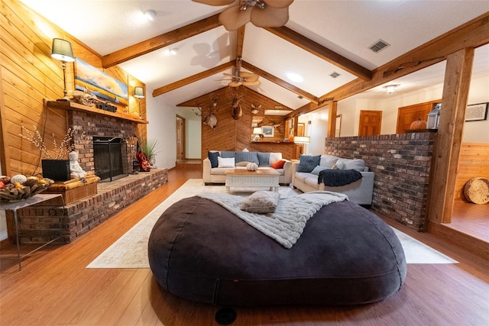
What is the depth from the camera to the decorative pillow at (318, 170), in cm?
438.3
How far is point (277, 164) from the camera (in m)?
5.062
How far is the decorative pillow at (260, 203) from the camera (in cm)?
173.3
